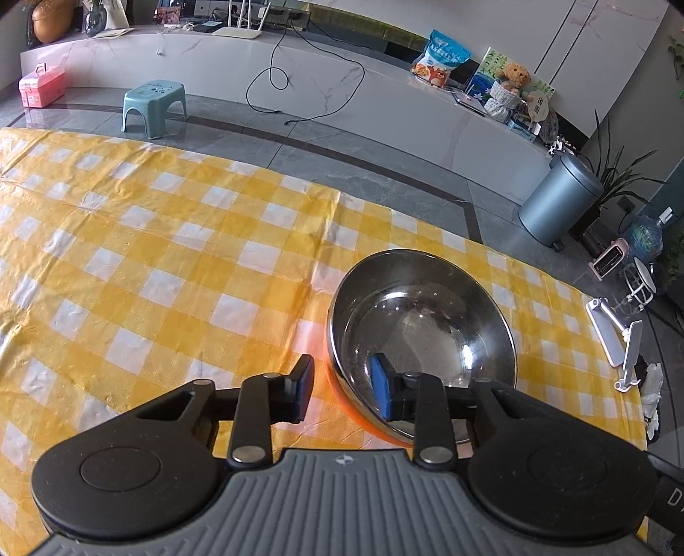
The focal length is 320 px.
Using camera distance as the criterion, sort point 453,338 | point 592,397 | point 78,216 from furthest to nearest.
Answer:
point 592,397, point 78,216, point 453,338

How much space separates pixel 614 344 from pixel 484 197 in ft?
3.62

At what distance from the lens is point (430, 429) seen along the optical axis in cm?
6.9

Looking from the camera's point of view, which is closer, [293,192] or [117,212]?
[117,212]

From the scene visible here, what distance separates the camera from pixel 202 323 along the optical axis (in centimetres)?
21.3

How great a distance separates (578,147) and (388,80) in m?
1.13

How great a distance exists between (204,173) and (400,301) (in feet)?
0.80

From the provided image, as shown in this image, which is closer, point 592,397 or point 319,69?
point 592,397

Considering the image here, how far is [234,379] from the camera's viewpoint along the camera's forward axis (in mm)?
199

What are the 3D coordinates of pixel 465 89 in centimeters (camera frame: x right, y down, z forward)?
(57.1, -91.1, 120.1)

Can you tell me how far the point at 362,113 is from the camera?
1175mm

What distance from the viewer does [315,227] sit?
298 mm

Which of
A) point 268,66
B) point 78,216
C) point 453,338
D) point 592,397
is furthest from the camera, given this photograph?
point 268,66

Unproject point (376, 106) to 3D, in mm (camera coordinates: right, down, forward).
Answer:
(137, -724, 1142)

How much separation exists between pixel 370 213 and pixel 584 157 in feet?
5.47

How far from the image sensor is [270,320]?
0.23m

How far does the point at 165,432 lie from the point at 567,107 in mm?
1838

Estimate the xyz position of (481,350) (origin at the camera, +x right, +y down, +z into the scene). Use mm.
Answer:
(93, 43, 197)

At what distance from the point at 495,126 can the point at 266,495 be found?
56.90 inches

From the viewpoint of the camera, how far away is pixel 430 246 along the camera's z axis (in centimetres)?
33.3

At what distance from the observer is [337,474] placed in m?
0.05

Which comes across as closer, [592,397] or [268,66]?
[592,397]

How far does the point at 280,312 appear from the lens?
0.24 m
